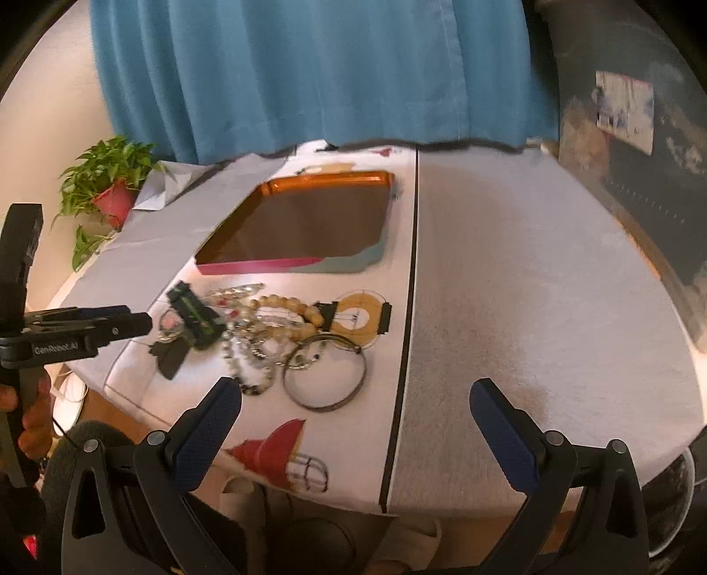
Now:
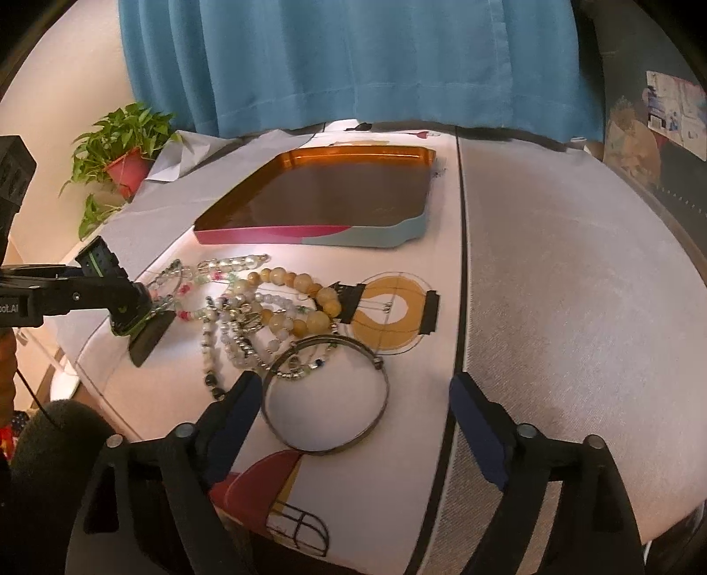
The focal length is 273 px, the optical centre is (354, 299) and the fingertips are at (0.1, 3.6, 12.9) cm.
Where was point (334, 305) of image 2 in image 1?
[318, 318]
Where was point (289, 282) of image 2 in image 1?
[282, 305]
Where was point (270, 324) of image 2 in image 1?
[274, 336]
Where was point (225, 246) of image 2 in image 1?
[225, 276]
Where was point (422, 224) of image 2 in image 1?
[380, 248]
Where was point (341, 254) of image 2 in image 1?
[320, 278]
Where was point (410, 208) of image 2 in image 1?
[370, 235]
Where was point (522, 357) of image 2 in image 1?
[455, 344]
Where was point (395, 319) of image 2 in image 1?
[360, 325]
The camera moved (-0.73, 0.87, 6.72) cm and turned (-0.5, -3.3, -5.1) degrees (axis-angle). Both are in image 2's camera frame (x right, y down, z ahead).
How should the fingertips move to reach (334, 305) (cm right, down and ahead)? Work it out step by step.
Same point in image 1: (318, 318)
Lens distortion: small
Corrected for the turn = (318, 318) rotated by (0.5, 3.3, 5.1) degrees = (332, 313)
Disparity in y = 313 - 305 = 8 px, too small to triangulate
Depth by eye ≈ 15.9 cm
Right of the camera = (x - centre x) · depth / focal length = (334 - 354) · 15.9 / 273 = -1.2 cm
Down from the camera = (y - centre y) · depth / focal length = (305 - 299) · 15.9 / 273 = 0.3 cm
From the fingertips = (right, down, depth) - fingertips = (-1.2, 0.3, 15.9) - (0.1, 3.6, 12.9) = (-1.3, -3.3, 3.0) cm
If I closed now, would that point be between the fingertips? no
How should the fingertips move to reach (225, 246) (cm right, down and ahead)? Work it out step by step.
Same point in image 1: (225, 276)
Lens distortion: small
Corrected for the turn = (225, 276) rotated by (0.5, 3.3, 5.1) degrees = (246, 264)
Disparity in x = 246 - 225 = 21 px
Pixels from centre = 246 - 354 = -108 px
Depth = (focal length · move right - pixels from centre · move ahead) / disparity = (273 · (-0.73) - (-108) · 6.72) / 21 = (-199.29 - (-725.76)) / 21 = 526.47 / 21 = 25.1 cm
Right of the camera ≈ -13.1 cm
Down from the camera ≈ -5.4 cm
From the fingertips = (right, down, depth) - fingertips = (-13.1, -5.4, 25.1) - (0.1, 3.6, 12.9) = (-13.2, -9.0, 12.2) cm
If I closed now, would that point be between the fingertips? no
